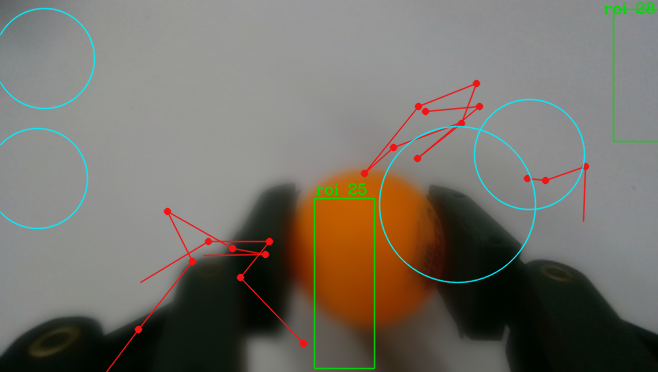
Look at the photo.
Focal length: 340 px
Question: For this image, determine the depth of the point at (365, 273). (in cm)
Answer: Roughly 6.8 cm.

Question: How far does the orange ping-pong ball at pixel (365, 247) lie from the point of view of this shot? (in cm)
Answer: Roughly 6.8 cm.

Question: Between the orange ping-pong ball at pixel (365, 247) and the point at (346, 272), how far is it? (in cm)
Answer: Roughly 0.6 cm.

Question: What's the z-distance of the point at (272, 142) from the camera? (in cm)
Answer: Roughly 15.6 cm.

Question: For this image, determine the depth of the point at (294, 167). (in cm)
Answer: Roughly 14.9 cm.

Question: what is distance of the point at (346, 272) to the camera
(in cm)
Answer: Roughly 6.9 cm.

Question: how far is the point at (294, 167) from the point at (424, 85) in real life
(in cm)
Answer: Roughly 7.5 cm.

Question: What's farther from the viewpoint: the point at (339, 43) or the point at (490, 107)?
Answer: The point at (339, 43).

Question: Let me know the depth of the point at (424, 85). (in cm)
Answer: Roughly 16.4 cm.

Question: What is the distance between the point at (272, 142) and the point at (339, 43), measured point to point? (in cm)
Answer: Roughly 7.0 cm.

